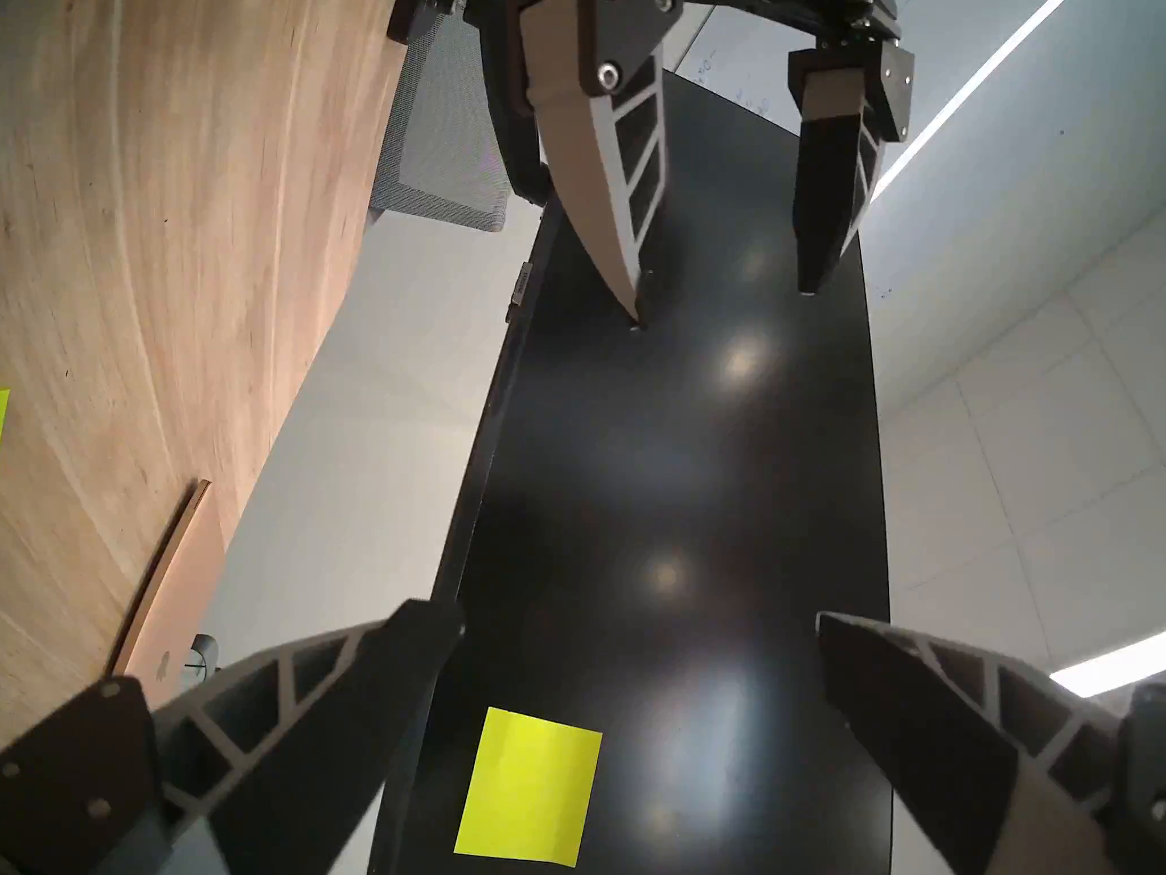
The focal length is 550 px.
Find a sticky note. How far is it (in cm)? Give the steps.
Location: (525, 809)
Opposite edges: (514, 858), (545, 720)
Apparent size = √((545 - 514)² + (858 - 720)²) = 141 px
True size ≈ 7.7 cm
Distance = focal length × true size / apparent size = 550 × 7.7 / 141 = 30.0 cm
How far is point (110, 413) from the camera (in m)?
0.270
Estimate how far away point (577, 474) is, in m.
0.390
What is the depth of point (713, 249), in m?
0.534
